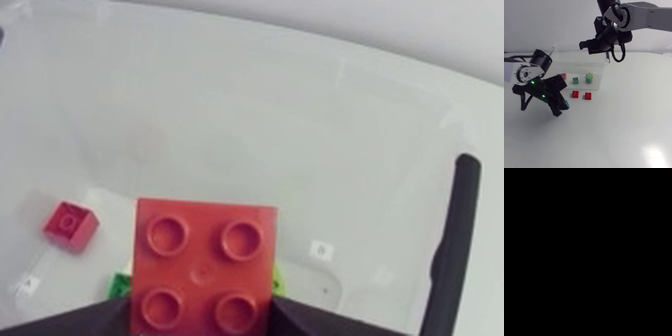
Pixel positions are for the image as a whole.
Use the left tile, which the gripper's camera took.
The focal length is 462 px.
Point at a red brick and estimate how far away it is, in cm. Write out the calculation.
Position in the image: (205, 268)
Edge pixels: (133, 266), (272, 276)
Apparent size = sqrt((272 - 133)^2 + (276 - 266)^2) = 139 px
Actual size: about 3.1 cm
Depth = focal length * actual size / apparent size = 462 * 3.1 / 139 = 10.3 cm
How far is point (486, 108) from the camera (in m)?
0.421
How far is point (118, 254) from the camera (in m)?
0.358
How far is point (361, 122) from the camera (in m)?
0.226
